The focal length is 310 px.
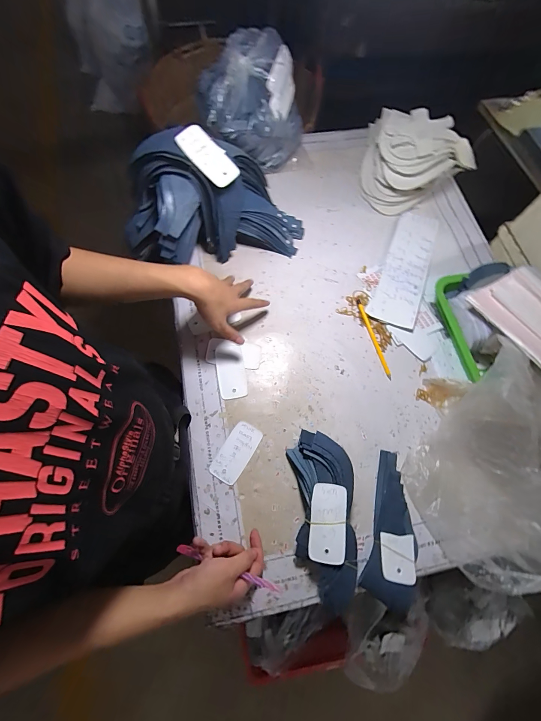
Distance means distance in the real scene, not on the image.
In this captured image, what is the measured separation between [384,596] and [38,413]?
1.682ft

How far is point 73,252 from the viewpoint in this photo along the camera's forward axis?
1.344 feet

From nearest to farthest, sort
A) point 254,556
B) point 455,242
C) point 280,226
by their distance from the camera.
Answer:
point 254,556, point 280,226, point 455,242

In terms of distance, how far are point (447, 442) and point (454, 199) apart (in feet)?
2.013

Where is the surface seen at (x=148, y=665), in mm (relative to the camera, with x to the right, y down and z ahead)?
(-517, 1291, 1290)

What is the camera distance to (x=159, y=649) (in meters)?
1.351

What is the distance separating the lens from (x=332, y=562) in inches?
17.10

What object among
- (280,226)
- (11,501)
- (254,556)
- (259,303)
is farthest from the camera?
(280,226)

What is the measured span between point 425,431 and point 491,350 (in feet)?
0.612

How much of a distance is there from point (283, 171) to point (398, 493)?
773 mm

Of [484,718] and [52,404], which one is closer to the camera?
[52,404]

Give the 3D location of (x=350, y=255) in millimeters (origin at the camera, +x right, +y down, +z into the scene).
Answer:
(181, -238, 694)

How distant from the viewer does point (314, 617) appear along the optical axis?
105.8cm

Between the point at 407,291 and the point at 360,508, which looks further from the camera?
the point at 407,291

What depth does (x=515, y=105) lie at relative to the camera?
0.799 metres

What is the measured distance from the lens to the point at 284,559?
0.481 m

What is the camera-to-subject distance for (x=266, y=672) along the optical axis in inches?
38.45

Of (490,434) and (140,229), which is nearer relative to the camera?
(490,434)

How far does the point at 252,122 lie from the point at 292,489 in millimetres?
736

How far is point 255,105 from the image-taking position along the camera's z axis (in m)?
0.633

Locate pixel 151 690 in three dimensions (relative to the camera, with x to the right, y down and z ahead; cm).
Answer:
(-48.1, 133.6, 123.4)

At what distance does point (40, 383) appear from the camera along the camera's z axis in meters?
0.229

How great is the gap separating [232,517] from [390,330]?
1.503ft
